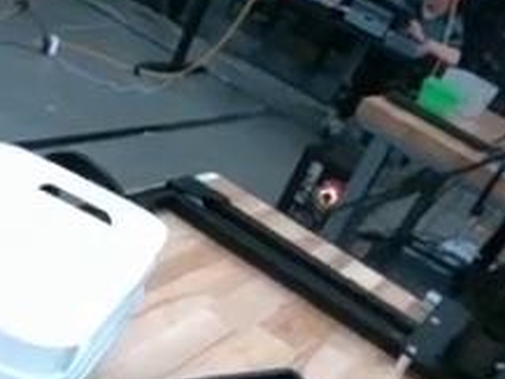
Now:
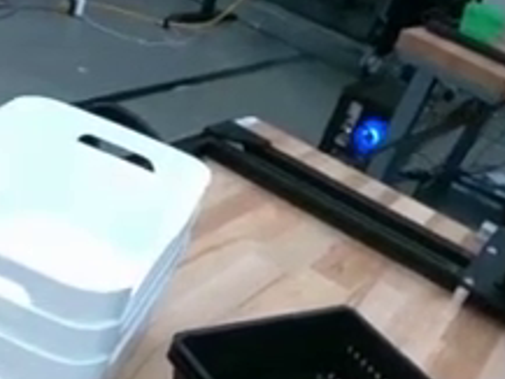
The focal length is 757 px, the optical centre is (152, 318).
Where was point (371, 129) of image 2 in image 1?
[329, 188]
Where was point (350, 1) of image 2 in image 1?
[317, 64]
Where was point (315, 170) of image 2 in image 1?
[270, 230]
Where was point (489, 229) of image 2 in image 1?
[434, 298]
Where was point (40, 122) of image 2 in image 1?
[1, 168]
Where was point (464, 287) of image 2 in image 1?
[407, 355]
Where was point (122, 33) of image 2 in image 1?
[93, 76]
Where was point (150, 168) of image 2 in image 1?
[107, 220]
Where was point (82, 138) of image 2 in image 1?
[43, 187]
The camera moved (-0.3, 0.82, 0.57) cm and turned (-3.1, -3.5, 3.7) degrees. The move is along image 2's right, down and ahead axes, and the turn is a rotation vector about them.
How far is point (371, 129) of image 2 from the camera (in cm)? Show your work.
In image 1: (329, 188)
Lens distortion: small
Without the rotation = (329, 188) rotated by (3.1, 3.5, -3.7) degrees = (370, 130)
Shift in x = 370 - 371 = -1 px, too small to triangulate
Depth by eye ≈ 255.9 cm
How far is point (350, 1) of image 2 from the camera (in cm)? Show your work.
In image 1: (317, 64)
Lens distortion: small
Without the rotation = (317, 64) rotated by (3.1, 3.5, -3.7) degrees = (351, 1)
Shift in x = 351 - 350 = 1 px, too small to triangulate
Depth by eye ≈ 423.0 cm
